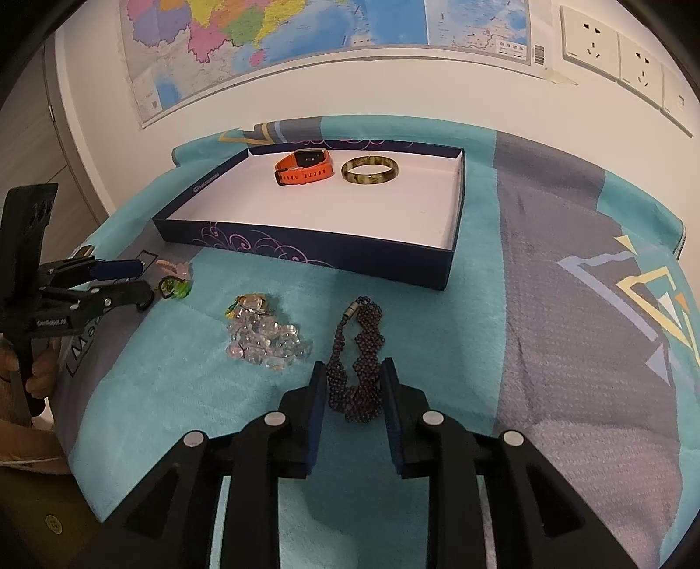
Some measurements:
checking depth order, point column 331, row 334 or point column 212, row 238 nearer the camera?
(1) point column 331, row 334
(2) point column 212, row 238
1
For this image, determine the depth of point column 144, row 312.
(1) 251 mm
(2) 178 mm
2
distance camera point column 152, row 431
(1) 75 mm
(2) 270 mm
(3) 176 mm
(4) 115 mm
4
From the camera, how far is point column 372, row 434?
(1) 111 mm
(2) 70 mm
1
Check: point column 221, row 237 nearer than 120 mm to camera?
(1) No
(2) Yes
1
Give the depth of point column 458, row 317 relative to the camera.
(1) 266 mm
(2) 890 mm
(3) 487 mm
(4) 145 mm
4
